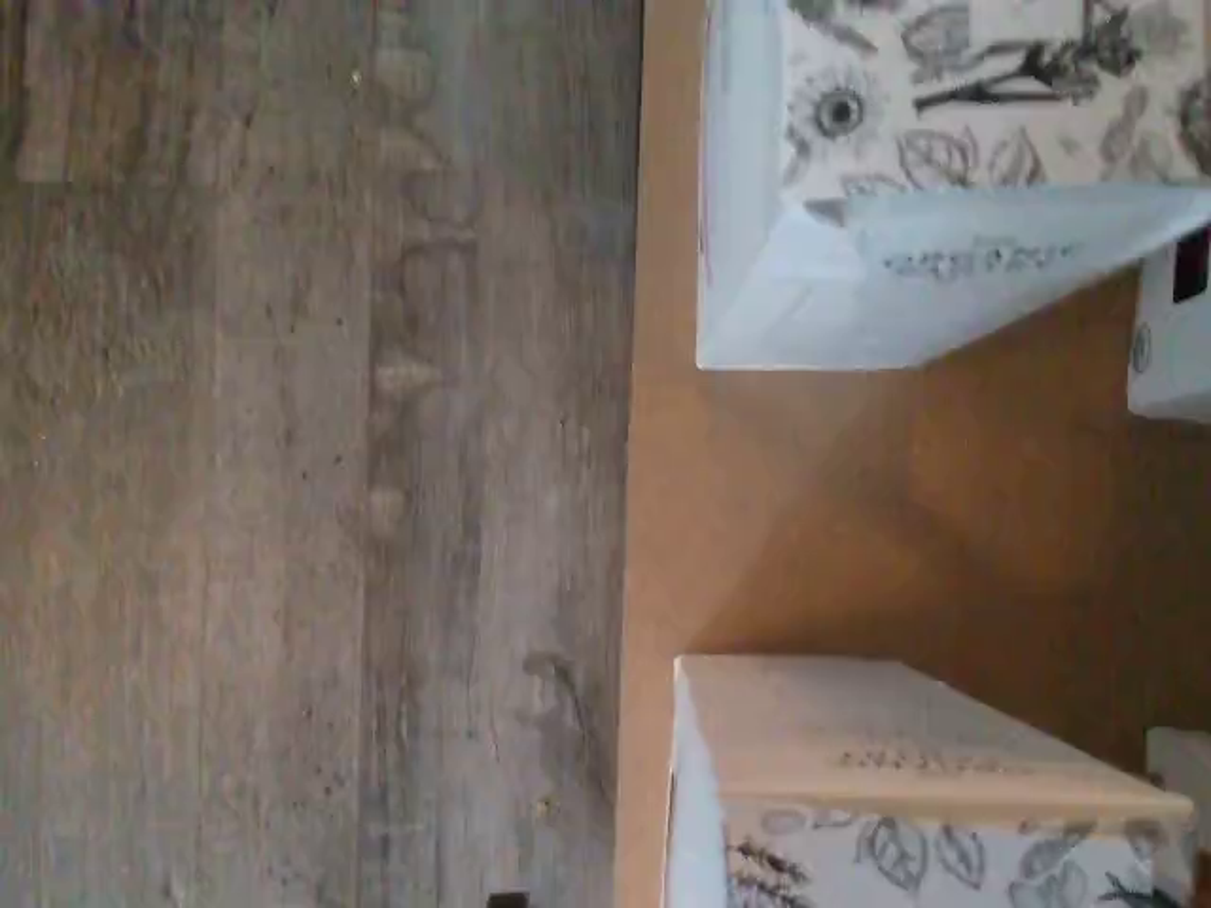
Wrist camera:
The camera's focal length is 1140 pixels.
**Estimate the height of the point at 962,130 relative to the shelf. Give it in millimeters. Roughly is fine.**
185 mm

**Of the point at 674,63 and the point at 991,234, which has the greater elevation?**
the point at 991,234

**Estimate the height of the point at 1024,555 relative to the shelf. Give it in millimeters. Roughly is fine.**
0 mm

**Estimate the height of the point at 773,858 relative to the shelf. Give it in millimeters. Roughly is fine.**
186 mm

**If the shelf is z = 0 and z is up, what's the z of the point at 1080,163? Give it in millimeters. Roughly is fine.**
187 mm

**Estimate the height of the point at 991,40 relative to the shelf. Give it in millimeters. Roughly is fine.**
185 mm

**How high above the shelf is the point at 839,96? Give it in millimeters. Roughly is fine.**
183 mm

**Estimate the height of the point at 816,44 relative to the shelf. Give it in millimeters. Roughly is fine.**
182 mm

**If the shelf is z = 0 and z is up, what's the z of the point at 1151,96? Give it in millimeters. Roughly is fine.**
187 mm

